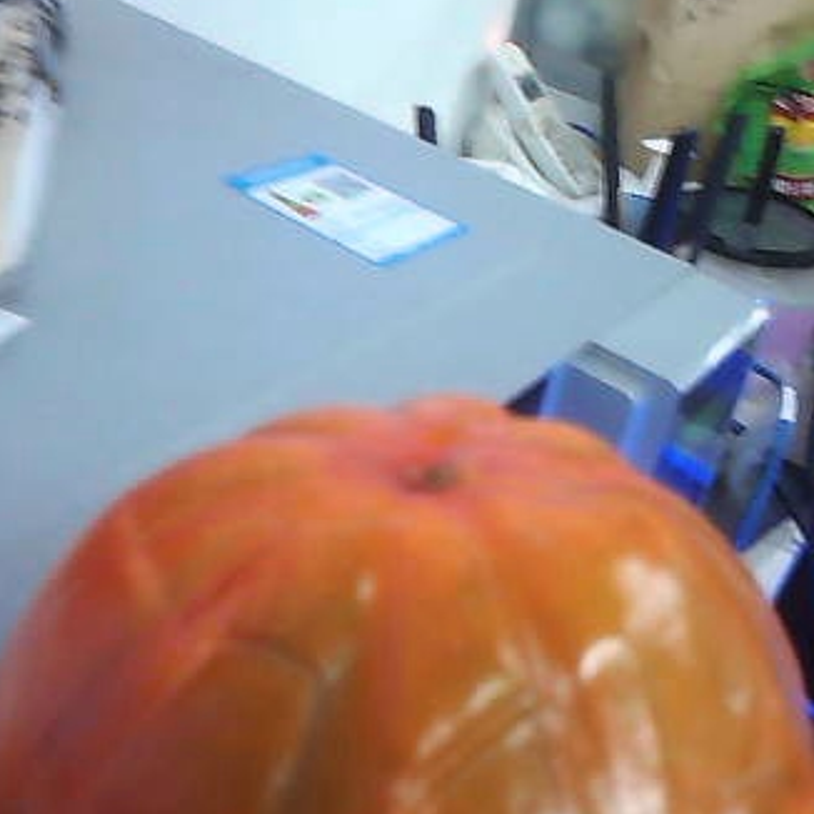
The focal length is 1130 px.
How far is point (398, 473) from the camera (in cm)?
9.1
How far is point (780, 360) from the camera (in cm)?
84.6
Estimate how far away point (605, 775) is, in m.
0.071
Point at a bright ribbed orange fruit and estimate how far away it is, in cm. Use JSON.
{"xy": [428, 642], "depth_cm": 7.1}
